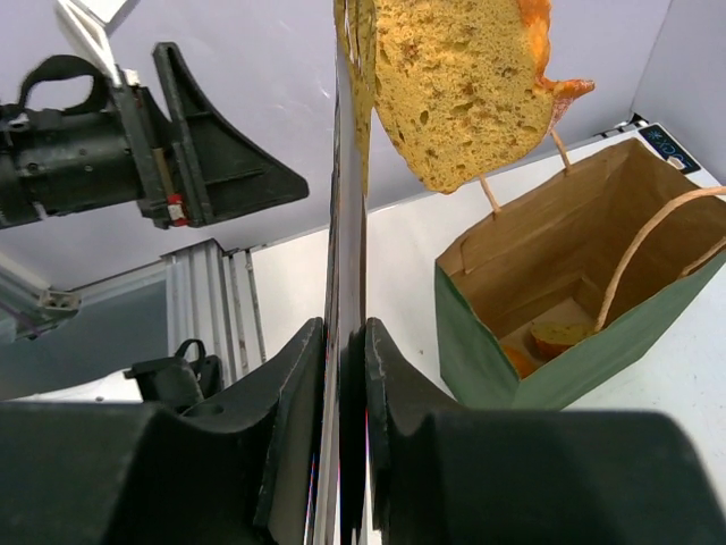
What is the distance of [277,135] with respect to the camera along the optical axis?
2.018ft

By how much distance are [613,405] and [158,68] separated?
0.550 m

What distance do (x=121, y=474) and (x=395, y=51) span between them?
0.185 m

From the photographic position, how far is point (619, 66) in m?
0.679

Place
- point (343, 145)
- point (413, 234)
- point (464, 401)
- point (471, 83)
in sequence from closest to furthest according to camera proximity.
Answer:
point (343, 145) → point (471, 83) → point (464, 401) → point (413, 234)

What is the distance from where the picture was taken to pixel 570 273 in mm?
520

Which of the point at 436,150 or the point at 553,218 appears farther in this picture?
the point at 553,218

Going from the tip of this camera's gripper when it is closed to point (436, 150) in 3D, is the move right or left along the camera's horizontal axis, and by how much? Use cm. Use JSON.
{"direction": "right", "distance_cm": 4.0}

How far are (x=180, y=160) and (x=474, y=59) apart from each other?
0.534ft

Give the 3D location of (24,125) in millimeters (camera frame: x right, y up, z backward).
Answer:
(-184, 83, -239)

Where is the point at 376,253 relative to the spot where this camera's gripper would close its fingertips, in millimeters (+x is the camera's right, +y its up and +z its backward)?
(26, 56, -533)

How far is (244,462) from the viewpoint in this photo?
0.049 m

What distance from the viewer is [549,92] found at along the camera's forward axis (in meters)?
0.185

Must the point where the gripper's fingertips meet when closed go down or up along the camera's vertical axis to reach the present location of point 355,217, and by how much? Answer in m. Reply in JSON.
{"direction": "up", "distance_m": 0.036}

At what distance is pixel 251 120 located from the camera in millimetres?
585

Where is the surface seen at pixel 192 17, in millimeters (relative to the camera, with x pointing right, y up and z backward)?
(-183, 279, -469)

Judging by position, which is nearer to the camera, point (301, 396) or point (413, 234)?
point (301, 396)

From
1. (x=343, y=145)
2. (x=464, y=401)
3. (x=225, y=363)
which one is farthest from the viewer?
(x=225, y=363)

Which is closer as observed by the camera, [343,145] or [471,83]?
[343,145]

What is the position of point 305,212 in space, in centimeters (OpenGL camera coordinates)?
(-9.7, 11.1, -74.8)

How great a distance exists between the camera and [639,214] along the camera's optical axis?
0.390 metres

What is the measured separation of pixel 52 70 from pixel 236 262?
0.502 meters

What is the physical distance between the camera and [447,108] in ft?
0.633

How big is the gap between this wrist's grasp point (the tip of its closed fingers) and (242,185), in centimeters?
16.6

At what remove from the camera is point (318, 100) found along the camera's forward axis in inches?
23.15

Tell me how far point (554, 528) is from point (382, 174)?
0.712 metres

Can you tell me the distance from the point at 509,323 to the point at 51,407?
1.812 ft
